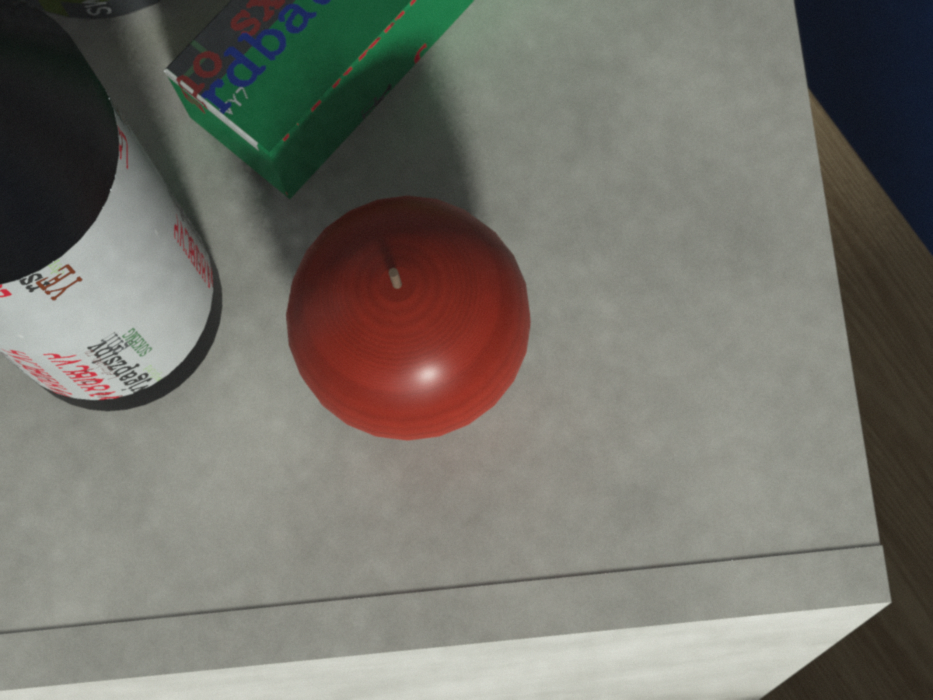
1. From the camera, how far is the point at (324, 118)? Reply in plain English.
The point at (324, 118) has a depth from the camera of 20.4 inches.
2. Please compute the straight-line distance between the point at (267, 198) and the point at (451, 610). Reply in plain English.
In the real scene, the point at (267, 198) and the point at (451, 610) are separated by 5.6 inches, point to point.
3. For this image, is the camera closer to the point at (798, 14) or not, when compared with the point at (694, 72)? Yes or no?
No.
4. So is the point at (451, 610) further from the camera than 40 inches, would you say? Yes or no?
No.
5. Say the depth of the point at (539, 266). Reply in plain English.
The photo places the point at (539, 266) at a depth of 20.8 inches.
